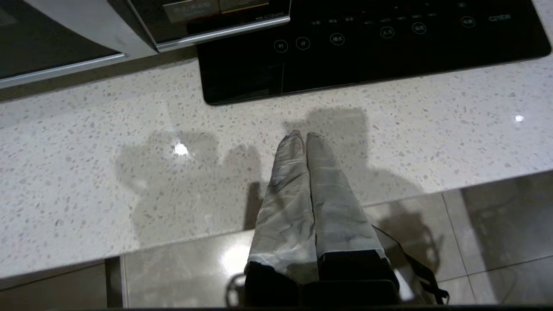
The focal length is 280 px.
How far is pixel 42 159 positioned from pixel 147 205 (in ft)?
0.304

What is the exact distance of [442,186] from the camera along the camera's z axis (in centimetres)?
22.1

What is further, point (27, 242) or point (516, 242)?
point (516, 242)

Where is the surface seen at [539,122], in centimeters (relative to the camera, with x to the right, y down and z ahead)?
(22.9, -3.2, 24.1)

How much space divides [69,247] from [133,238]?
1.84 inches

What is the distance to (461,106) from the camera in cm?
23.9

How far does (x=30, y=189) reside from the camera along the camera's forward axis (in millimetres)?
212

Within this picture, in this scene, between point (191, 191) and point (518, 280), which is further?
point (518, 280)

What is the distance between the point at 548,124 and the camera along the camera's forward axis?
0.241 meters

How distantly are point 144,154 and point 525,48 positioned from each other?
1.133 feet

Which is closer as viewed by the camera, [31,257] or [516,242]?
[31,257]

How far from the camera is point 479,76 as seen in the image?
0.247m

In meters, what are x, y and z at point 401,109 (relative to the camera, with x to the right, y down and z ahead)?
(0.104, -0.042, 0.234)

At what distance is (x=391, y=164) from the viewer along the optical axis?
22.4cm

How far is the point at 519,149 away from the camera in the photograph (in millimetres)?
233

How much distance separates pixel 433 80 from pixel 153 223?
0.259 meters

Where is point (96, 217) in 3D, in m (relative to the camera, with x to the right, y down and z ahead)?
(-0.137, 0.044, 0.209)

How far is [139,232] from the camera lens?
208mm

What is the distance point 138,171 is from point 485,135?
0.286 metres

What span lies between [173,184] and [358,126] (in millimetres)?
155

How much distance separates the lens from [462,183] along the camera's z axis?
8.77 inches
